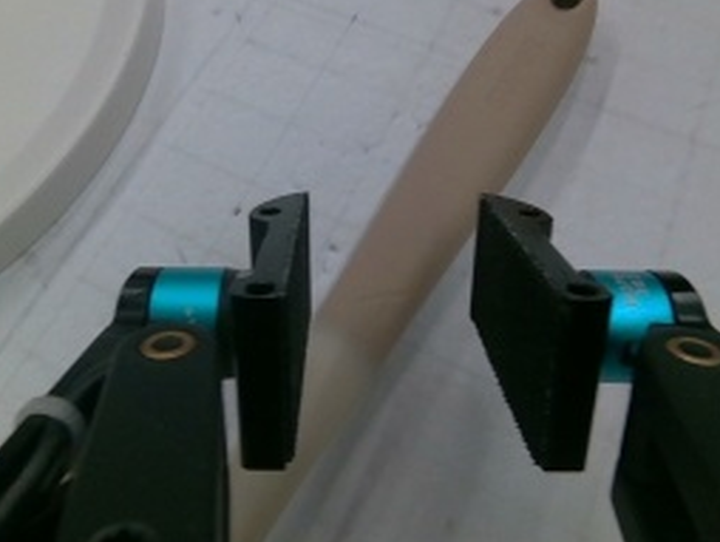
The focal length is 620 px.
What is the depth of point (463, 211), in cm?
12.9
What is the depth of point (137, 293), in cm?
8.1
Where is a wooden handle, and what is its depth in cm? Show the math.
Pixel: (503, 97)
Edges: (364, 235), (436, 281)
Size in the image = sqrt((436 - 364)**2 + (281 - 235)**2) = 85 px
Physical size ~ 1.9 cm
Depth = focal length * physical size / size in the image = 620 * 1.9 / 85 = 13.9 cm
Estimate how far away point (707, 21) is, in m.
0.173
